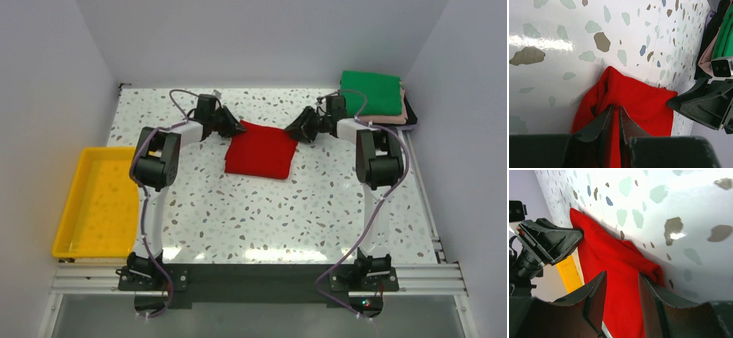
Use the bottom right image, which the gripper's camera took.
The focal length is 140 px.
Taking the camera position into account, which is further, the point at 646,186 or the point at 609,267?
the point at 609,267

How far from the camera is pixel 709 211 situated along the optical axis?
7.6 cm

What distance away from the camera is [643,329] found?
17.0 cm

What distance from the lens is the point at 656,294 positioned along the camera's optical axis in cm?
8.1

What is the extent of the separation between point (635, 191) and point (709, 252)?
78 millimetres

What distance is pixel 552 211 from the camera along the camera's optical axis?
0.575 meters

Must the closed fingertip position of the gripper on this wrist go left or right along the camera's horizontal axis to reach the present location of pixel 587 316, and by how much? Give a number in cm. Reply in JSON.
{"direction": "left", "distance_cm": 1.7}

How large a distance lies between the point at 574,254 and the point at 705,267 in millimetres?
479

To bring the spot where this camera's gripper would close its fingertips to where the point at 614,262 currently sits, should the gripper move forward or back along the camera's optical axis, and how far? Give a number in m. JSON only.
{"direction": "forward", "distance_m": 0.030}

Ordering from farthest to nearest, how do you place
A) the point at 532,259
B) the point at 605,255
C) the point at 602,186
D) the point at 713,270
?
the point at 532,259 > the point at 605,255 > the point at 602,186 > the point at 713,270

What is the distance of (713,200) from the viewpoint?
0.072 metres

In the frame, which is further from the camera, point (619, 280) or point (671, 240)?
point (619, 280)

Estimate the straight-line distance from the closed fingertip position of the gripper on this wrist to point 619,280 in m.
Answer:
0.047

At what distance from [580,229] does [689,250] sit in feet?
0.696

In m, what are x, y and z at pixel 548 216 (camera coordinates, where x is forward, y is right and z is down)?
(0.675, -0.372, -0.194)

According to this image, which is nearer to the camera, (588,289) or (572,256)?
(588,289)

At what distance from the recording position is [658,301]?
0.070 meters

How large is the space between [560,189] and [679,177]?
1.103 ft

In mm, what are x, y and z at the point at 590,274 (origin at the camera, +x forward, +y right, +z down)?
(283, -68, 37)

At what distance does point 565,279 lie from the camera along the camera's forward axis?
580 millimetres

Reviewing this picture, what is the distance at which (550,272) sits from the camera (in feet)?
2.523

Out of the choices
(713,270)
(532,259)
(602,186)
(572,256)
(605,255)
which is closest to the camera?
(713,270)

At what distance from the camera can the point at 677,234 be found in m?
0.100

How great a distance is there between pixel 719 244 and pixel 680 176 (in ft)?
0.151

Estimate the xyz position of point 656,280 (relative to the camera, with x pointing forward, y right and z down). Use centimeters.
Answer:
(12.8, 3.1, 2.3)

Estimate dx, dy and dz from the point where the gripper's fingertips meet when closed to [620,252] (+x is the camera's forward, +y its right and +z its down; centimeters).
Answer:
(1.0, -0.3, -2.3)

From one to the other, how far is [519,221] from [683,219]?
33.1 cm
